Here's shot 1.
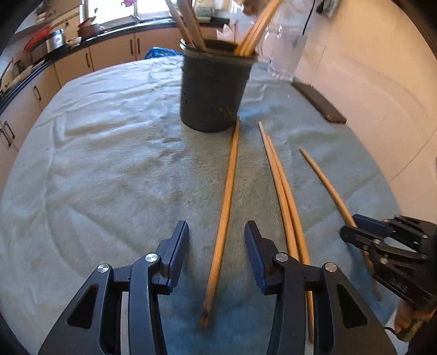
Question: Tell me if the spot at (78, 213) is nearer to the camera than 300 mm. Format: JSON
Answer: {"answer": true}

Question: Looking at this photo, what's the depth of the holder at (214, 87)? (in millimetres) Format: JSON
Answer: {"answer_mm": 147}

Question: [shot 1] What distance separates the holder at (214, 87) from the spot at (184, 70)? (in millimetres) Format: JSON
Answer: {"answer_mm": 38}

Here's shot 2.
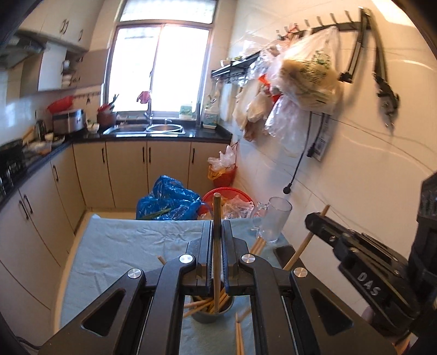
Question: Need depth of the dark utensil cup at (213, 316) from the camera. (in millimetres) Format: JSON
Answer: {"answer_mm": 249}

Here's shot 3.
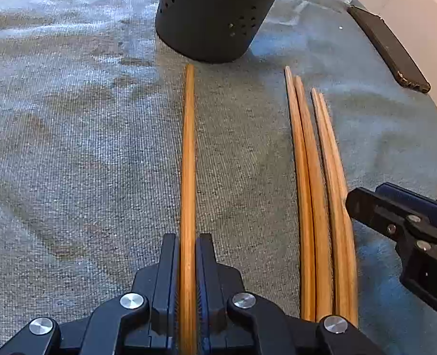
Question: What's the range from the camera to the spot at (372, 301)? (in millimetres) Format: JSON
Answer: {"answer_mm": 151}

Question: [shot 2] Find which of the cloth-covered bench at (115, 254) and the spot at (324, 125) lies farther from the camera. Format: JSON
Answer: {"answer": "spot at (324, 125)"}

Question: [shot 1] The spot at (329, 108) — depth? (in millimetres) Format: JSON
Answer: {"answer_mm": 301}

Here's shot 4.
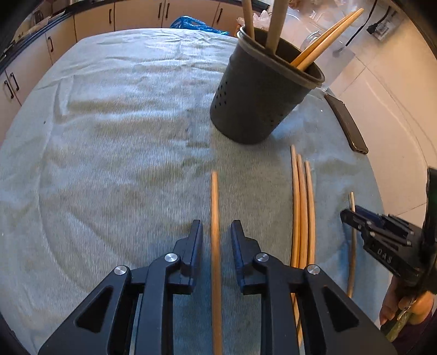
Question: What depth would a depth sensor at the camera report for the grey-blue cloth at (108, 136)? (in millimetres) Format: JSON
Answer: {"answer_mm": 135}

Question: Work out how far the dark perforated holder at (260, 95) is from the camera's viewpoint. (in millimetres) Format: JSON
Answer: {"answer_mm": 115}

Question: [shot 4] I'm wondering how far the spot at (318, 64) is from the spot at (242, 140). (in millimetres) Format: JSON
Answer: {"answer_mm": 347}

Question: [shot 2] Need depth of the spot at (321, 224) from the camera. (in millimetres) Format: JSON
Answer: {"answer_mm": 134}

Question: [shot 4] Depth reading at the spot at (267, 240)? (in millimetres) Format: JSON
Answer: {"answer_mm": 139}

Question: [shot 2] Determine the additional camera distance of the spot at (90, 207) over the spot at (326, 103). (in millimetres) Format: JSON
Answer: {"answer_mm": 951}

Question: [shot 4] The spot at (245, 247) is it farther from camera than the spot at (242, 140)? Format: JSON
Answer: {"answer": false}

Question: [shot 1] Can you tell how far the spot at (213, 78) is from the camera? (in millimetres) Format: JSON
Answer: {"answer_mm": 137}

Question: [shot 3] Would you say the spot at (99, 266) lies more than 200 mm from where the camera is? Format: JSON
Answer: {"answer": false}

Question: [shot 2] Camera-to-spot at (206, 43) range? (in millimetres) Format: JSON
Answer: {"answer_mm": 1446}

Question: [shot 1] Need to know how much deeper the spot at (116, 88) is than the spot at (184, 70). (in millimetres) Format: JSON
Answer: {"answer_mm": 103}

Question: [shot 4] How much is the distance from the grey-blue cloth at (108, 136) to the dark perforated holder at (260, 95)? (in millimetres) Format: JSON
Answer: {"answer_mm": 141}

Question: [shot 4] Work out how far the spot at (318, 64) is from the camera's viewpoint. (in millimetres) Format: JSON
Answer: {"answer_mm": 276}

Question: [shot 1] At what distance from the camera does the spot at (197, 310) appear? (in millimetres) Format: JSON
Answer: {"answer_mm": 97}

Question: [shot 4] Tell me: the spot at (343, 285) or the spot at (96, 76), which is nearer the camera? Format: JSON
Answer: {"answer": "spot at (343, 285)"}

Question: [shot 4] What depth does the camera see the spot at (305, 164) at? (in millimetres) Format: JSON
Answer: {"answer_mm": 190}

